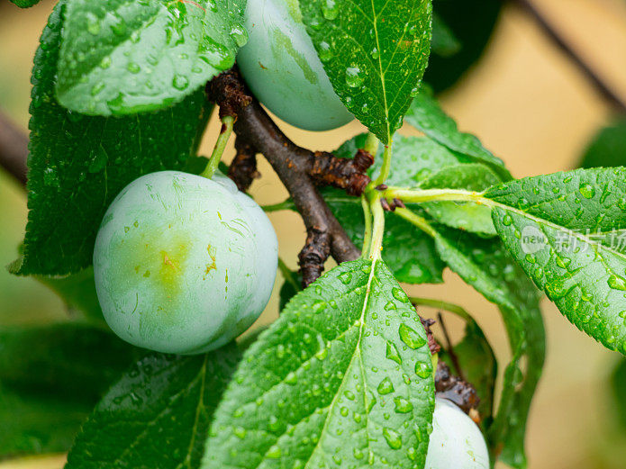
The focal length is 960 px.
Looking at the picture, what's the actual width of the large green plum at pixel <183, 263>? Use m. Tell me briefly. The large green plum at pixel <183, 263> measures 0.038 metres across.
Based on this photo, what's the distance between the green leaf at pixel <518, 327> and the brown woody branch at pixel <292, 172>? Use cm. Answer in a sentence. The green leaf at pixel <518, 327> and the brown woody branch at pixel <292, 172> are 6.6 centimetres apart.
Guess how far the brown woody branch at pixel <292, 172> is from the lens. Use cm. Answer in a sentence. The camera sees the brown woody branch at pixel <292, 172> at a depth of 21.9 centimetres.
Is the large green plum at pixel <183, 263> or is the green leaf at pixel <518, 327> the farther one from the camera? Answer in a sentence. Ranking the large green plum at pixel <183, 263> and the green leaf at pixel <518, 327> by depth, the farther comes out as the green leaf.
